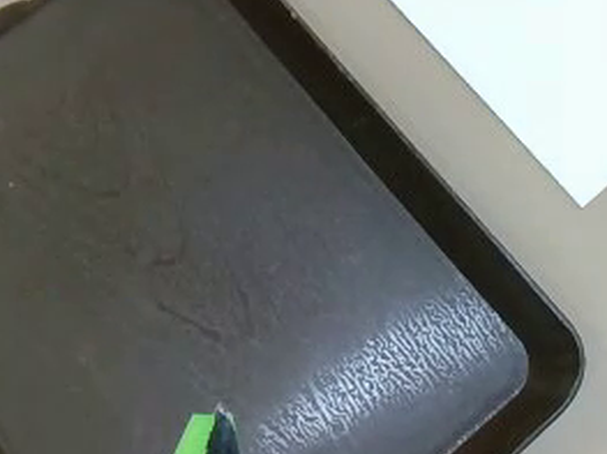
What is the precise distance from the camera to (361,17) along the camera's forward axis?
489mm

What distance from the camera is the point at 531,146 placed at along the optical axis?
46.6 centimetres

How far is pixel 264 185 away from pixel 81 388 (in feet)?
0.471

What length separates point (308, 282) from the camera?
434 millimetres

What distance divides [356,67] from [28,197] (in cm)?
19.8

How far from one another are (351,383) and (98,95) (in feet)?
0.694

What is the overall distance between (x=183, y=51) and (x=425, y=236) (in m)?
0.173

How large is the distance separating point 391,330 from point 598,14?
0.236m

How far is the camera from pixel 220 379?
1.369 feet

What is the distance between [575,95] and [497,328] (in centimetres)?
15.1

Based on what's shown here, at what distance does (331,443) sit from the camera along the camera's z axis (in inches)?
16.15

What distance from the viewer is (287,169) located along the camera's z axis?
449mm

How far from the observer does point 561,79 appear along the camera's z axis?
0.472 m

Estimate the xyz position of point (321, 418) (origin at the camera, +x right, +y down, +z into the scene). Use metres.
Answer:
(0.008, 0.096, 0.414)

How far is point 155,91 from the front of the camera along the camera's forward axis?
46.3 cm

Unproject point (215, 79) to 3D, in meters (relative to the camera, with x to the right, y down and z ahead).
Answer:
(-0.050, -0.082, 0.464)

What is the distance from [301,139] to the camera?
45.3cm

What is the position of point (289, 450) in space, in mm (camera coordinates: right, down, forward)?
(-9, 111, 409)
